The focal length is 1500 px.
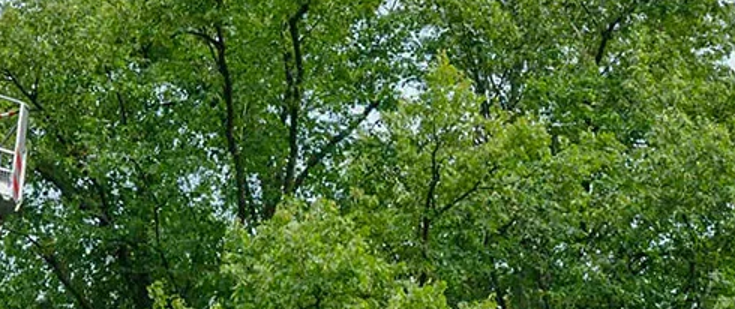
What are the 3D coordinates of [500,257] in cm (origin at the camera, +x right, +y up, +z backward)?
(199, -154, -2249)

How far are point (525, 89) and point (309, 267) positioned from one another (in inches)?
358

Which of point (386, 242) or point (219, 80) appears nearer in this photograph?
point (386, 242)

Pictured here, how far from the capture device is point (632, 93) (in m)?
24.9

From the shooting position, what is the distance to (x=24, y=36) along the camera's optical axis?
22.7m

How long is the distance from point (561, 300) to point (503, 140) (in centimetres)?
372

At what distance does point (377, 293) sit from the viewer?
18456mm

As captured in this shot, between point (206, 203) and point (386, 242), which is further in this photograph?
point (206, 203)

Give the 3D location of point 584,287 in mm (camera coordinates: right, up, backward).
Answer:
(3238, -1983, -22468)

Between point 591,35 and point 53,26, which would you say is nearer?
point 53,26

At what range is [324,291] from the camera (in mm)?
18407

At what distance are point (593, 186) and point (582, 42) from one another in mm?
4258

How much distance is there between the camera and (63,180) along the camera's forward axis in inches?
959

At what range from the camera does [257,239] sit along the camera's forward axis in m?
18.9

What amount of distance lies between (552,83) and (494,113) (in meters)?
4.78

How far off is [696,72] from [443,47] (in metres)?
4.58

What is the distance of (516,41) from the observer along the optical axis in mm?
26146

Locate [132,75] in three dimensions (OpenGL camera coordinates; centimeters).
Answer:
(-377, 126, -2410)

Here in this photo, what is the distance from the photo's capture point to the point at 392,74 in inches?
1020

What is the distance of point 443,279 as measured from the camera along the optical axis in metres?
20.9

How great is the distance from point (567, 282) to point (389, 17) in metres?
6.03
